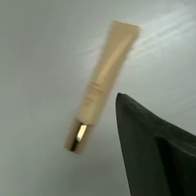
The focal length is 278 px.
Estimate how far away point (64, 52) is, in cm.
27.4
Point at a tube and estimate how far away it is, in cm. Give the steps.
Location: (103, 79)
Edge pixels: (75, 153), (127, 23)
Size in pixels = √((127 − 75)² + (153 − 23)²) = 140 px
Actual size ≈ 13.2 cm
Depth = focal length × actual size / size in pixels = 278 × 13.2 / 140 = 26.2 cm
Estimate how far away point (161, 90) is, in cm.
25.0
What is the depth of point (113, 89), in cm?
26.0
